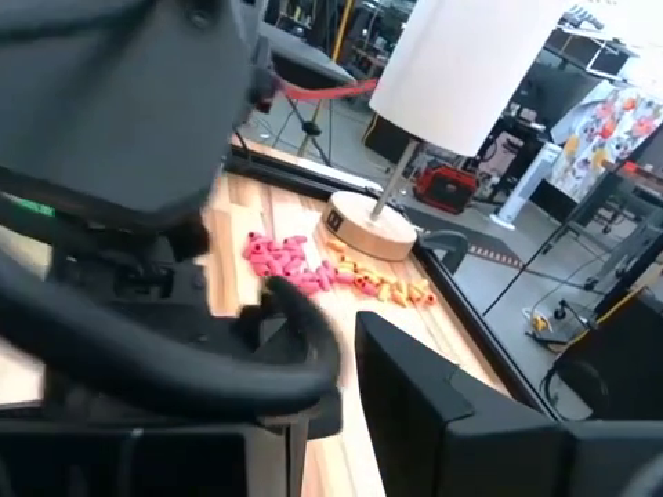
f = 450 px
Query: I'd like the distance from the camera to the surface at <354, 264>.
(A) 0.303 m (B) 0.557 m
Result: B
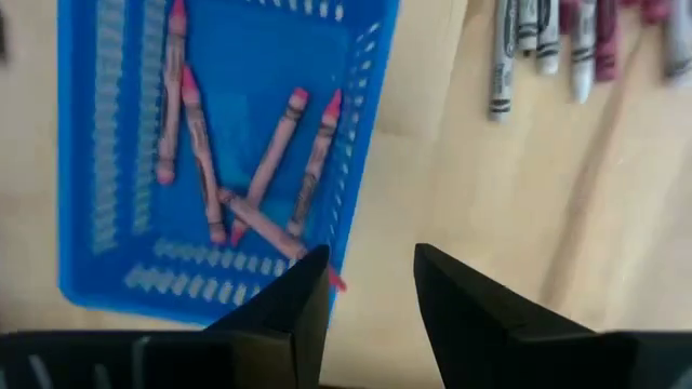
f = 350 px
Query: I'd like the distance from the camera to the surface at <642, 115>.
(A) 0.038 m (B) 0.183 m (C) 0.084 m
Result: B
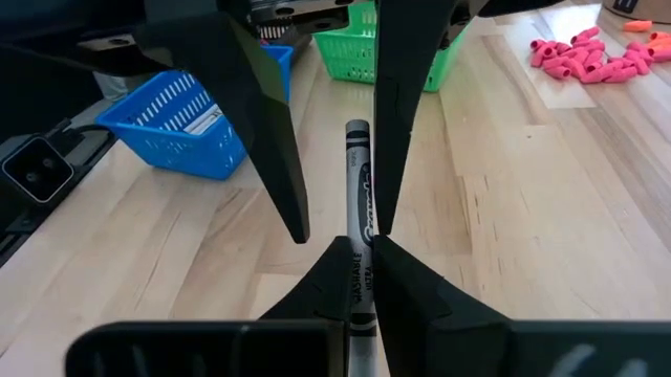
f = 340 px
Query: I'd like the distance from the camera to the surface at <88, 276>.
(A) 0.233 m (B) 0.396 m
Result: A
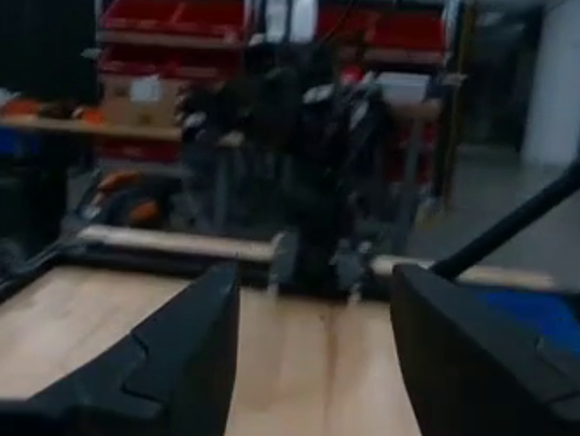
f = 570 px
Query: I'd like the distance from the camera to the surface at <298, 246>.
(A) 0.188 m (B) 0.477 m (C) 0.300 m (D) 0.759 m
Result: D
